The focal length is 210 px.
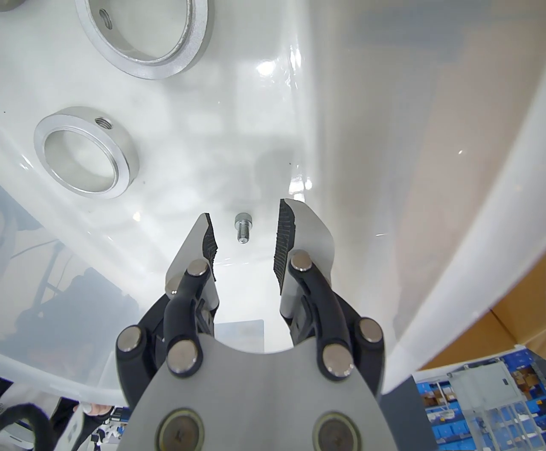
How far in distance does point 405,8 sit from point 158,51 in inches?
4.18

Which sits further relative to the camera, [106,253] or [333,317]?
[106,253]

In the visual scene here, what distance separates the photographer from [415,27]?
3.12 inches

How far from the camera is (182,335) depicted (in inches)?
2.42

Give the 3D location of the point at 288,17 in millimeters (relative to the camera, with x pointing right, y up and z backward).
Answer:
(10, 81, -79)

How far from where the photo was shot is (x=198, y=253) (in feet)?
0.308

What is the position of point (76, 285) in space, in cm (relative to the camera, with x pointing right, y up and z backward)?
(-15.9, -5.7, -16.8)

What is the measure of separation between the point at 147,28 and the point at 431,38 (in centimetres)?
12.4

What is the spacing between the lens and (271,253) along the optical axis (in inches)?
7.04

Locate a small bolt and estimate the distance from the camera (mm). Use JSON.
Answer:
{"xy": [242, 229], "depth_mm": 144}

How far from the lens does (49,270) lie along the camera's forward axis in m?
0.149

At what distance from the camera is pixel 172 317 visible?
2.64 inches

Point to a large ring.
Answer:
(194, 37)

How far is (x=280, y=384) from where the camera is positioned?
0.052 m

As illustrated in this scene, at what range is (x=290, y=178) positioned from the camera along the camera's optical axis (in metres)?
0.130

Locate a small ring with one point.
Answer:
[124,157]

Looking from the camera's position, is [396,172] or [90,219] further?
[90,219]

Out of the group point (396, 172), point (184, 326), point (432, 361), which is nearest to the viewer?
point (184, 326)

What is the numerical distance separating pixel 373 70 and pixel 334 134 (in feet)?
0.108

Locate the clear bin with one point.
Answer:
(363,128)

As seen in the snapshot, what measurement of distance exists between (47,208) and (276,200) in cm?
16.8
